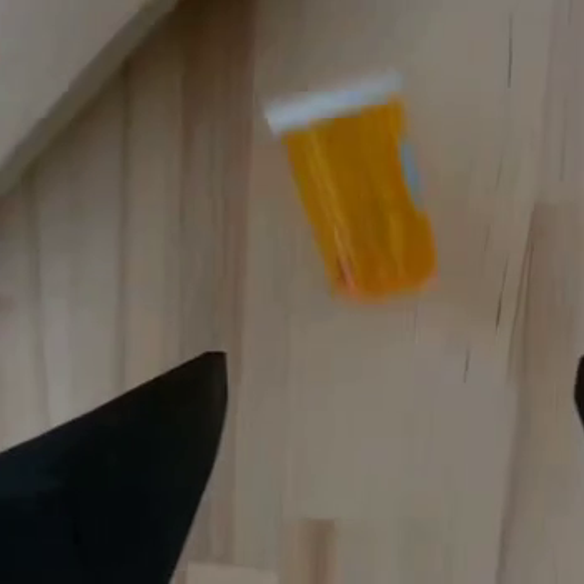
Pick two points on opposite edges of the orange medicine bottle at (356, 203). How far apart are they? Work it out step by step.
Real size ≈ 8.1 cm
Edges: (330, 91), (379, 298)
Apparent size = √((379 − 330)² + (298 − 91)²) = 213 px
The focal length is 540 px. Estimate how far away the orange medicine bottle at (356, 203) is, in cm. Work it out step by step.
Depth = focal length × real size ÷ apparent size = 540 × 8.1 ÷ 213 = 20.5 cm
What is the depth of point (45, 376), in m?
0.22
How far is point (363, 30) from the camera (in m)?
0.20
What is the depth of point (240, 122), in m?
0.21
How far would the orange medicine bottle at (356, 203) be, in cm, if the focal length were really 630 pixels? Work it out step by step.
Depth = focal length × real size ÷ apparent size = 630 × 8.1 ÷ 213 = 24.0 cm
